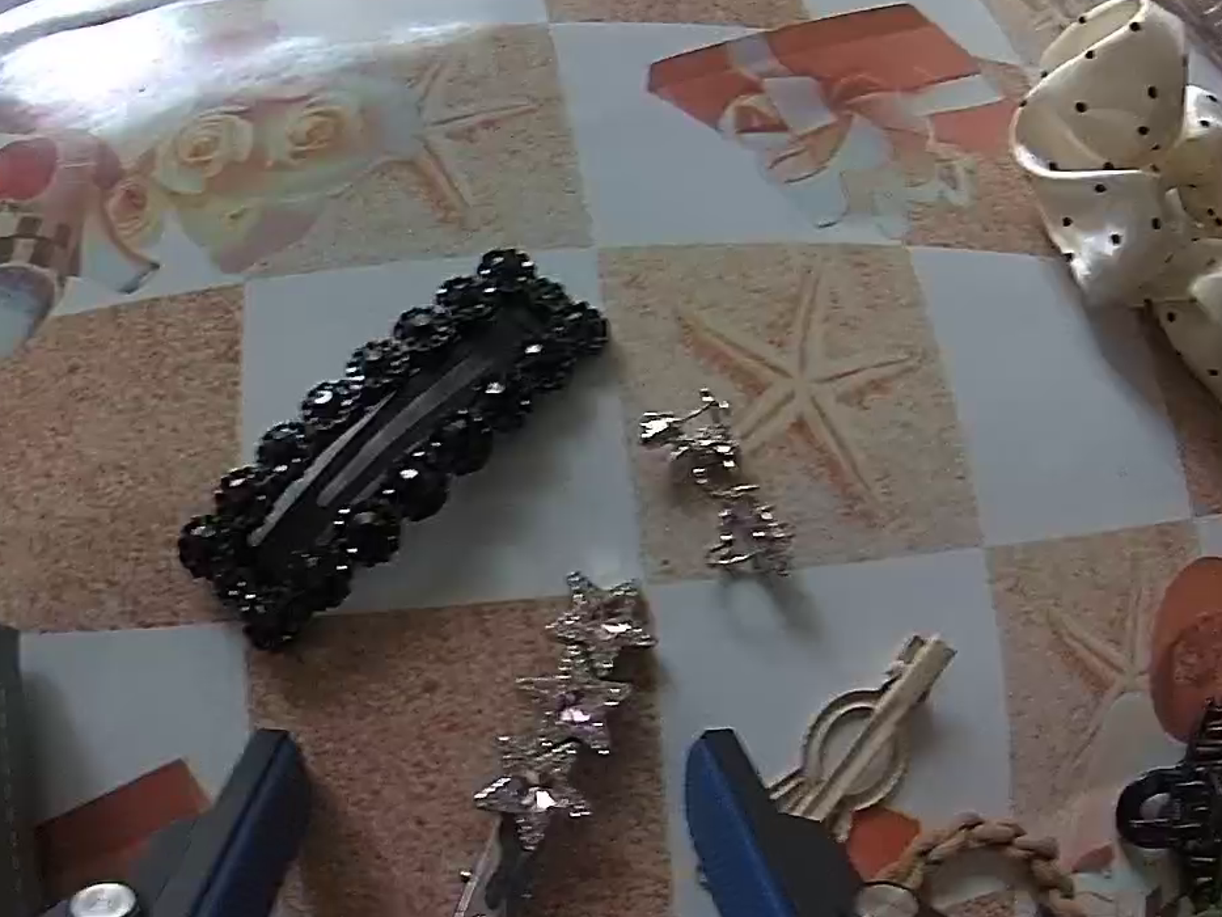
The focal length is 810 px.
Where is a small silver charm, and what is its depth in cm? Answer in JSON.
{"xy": [698, 443], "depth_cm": 13.4}
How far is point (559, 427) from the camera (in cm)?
13.6
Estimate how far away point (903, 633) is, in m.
0.127
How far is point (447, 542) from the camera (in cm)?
13.2
